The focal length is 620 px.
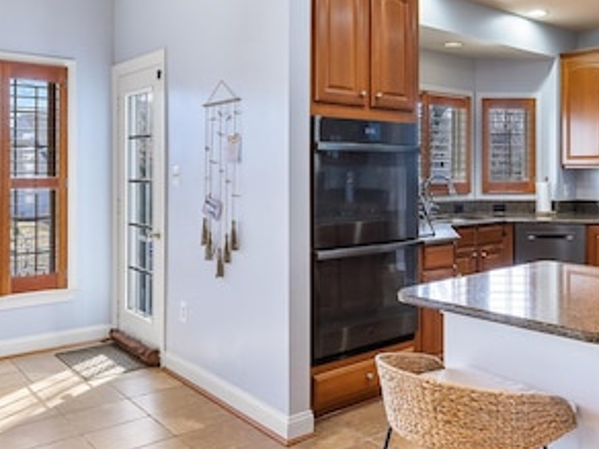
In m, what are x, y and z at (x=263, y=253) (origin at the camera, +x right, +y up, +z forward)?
(-0.16, -0.14, 3.26)

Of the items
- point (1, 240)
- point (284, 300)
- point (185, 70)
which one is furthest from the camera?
point (1, 240)

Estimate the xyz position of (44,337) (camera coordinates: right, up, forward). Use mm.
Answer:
(-1773, -790, 4944)

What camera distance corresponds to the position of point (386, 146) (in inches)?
133

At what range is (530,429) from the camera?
1.59 m

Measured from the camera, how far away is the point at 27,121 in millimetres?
4869

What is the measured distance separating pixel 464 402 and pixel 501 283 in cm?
68

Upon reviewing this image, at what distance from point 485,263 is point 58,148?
3319 millimetres

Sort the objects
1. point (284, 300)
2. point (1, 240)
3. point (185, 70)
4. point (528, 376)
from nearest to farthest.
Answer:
point (528, 376) → point (284, 300) → point (185, 70) → point (1, 240)

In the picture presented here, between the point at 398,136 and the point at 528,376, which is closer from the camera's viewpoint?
the point at 528,376

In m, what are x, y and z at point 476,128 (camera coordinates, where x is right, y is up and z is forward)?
(1.66, 0.90, 5.59)

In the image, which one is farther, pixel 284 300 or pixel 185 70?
pixel 185 70

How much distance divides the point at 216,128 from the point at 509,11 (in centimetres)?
273

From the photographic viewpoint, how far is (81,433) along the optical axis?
3.41 m

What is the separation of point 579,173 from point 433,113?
1.56 metres

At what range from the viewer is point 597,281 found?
2135 millimetres

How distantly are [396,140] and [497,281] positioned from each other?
4.75ft

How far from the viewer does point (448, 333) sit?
2.18 meters

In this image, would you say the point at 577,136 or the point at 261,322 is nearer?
the point at 261,322

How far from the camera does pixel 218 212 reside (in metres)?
3.65

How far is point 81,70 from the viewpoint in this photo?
4.96 metres

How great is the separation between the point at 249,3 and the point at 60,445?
2.35 meters

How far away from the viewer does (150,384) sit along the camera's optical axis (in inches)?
161
